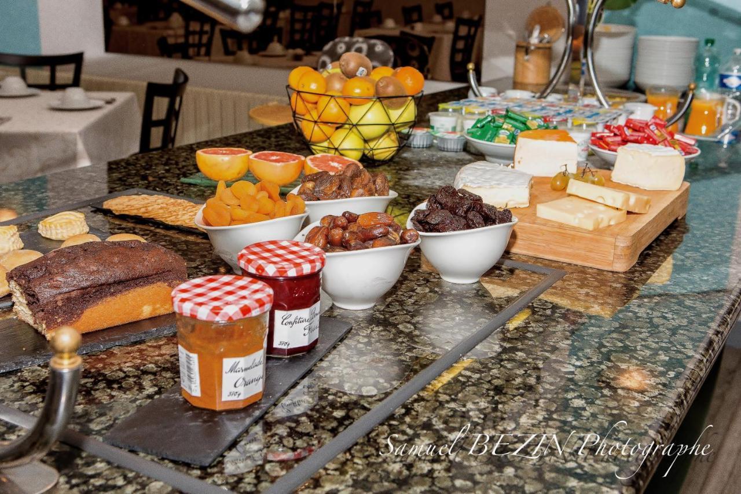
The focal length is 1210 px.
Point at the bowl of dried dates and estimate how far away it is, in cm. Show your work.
Location: (361, 255)
Endpoints: (294, 239), (418, 243)
Span in pixels = √((418 - 294)² + (243 - 239)²) = 124 px
Physical span ≈ 12.3 cm
Distance = focal length · physical span / span in pixels = 1210 · 12.3 / 124 = 120.0 cm
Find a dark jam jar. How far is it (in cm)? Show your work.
Location: (288, 291)
Endpoints: (278, 240), (301, 353)
Span in pixels = √((301 - 278)² + (353 - 240)²) = 115 px
Physical span ≈ 10.3 cm
Distance = focal length · physical span / span in pixels = 1210 · 10.3 / 115 = 108.4 cm
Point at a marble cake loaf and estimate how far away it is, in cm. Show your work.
Location: (96, 285)
Endpoints: (13, 296), (185, 273)
Span in pixels = √((185 - 13)² + (296 - 273)²) = 174 px
Physical span ≈ 16.5 cm
Distance = focal length · physical span / span in pixels = 1210 · 16.5 / 174 = 114.7 cm
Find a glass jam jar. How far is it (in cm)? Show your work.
Location: (222, 340)
Endpoints: (221, 409), (222, 274)
Span in pixels = √((222 - 221)² + (409 - 274)²) = 135 px
Physical span ≈ 11.1 cm
Distance = focal length · physical span / span in pixels = 1210 · 11.1 / 135 = 99.5 cm
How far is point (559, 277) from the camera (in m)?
1.354
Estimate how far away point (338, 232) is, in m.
1.192
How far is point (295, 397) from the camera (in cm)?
105.0
